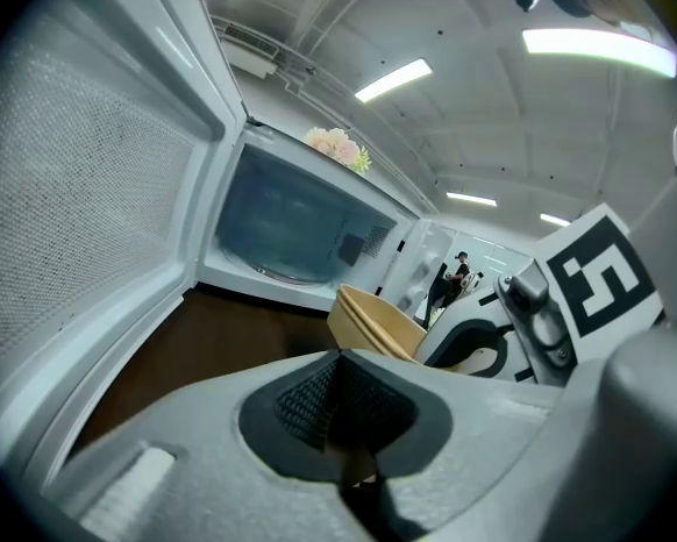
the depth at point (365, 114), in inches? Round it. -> 104 inches
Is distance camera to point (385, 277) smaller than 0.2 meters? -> No
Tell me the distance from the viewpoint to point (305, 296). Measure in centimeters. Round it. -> 30 centimeters
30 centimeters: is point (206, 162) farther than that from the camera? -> No
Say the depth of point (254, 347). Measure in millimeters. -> 192 millimeters
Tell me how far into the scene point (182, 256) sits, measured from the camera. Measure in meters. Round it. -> 0.16 meters
